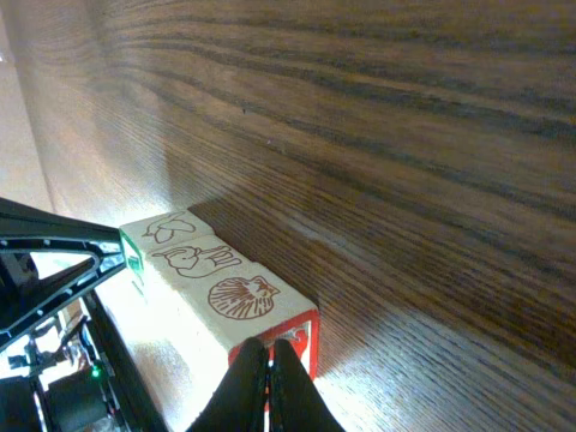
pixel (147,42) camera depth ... 6.7 inches
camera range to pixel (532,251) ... 2.5 inches
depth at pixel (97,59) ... 9.7 inches
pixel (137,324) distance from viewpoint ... 13.9 inches
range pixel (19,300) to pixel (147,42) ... 5.2 inches
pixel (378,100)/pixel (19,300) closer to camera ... pixel (378,100)
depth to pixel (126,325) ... 15.6 inches
